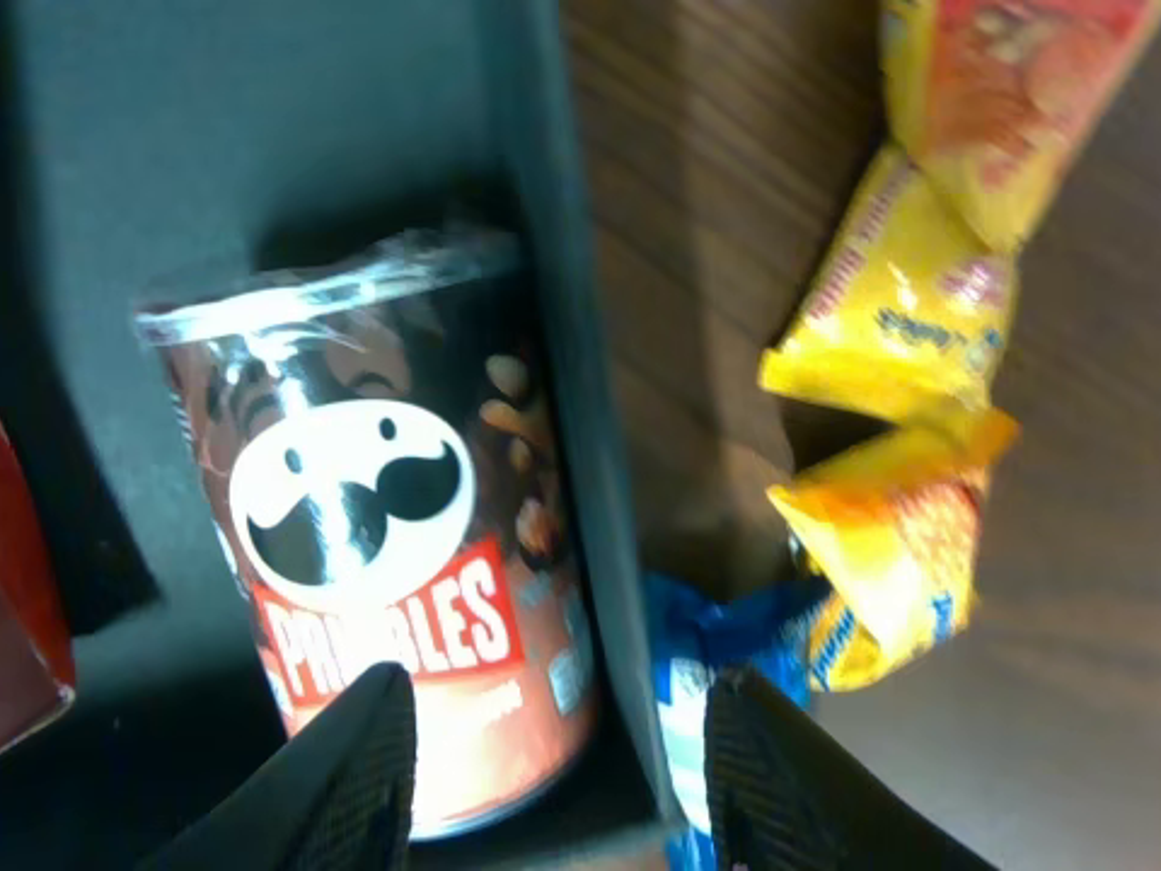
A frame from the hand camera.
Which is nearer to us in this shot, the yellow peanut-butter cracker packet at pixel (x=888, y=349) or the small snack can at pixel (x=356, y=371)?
The small snack can
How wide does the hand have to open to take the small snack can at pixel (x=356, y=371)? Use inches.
2.3 in
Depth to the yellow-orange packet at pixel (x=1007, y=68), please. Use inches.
6.7 in
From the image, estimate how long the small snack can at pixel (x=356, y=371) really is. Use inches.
4.0 in
